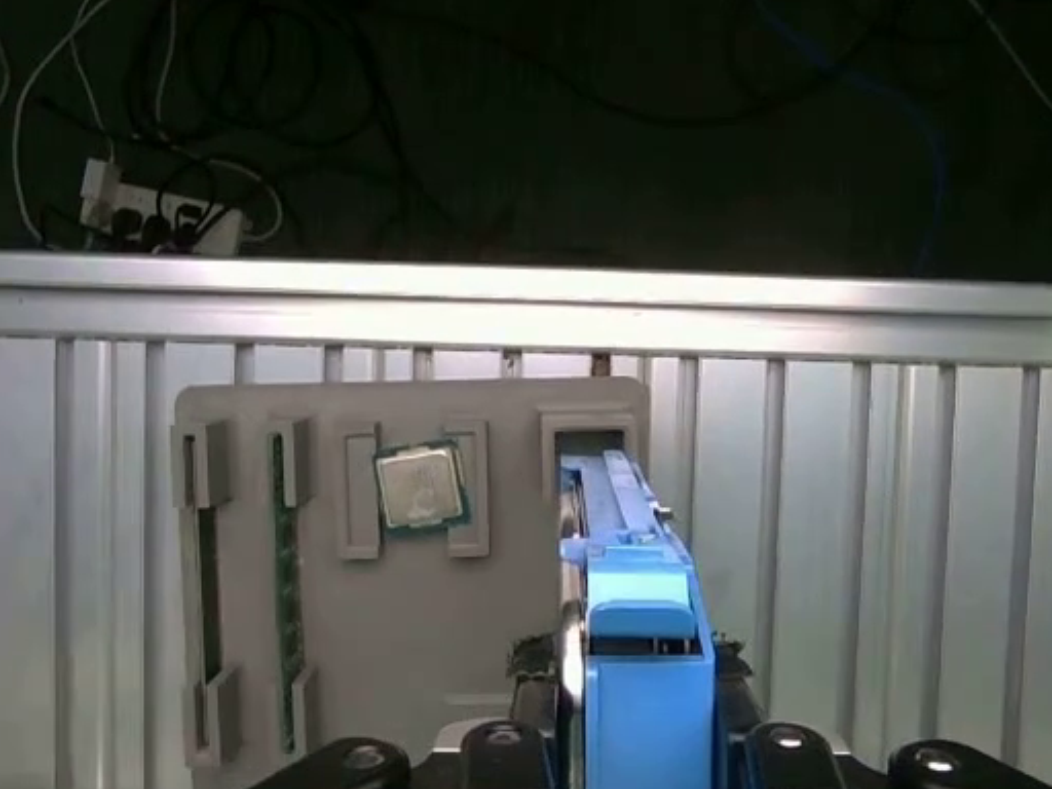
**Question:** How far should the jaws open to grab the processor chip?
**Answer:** Roughly 3.4 cm.

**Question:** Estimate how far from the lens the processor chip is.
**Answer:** Roughly 34.5 cm.

